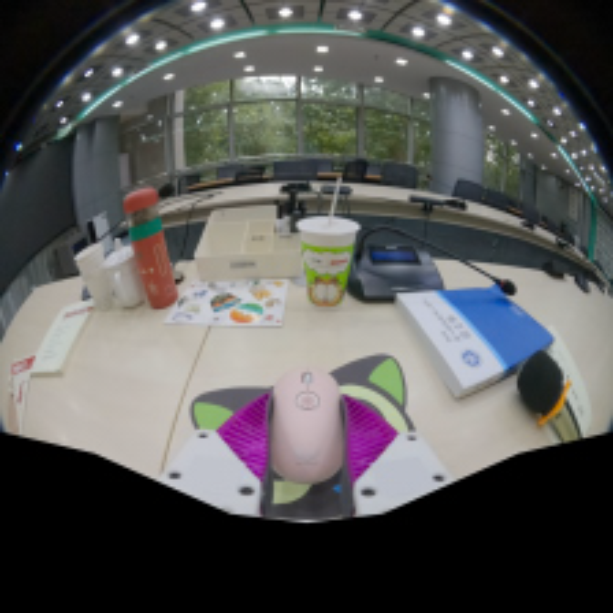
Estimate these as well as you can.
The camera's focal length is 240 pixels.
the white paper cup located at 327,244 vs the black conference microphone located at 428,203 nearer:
The white paper cup
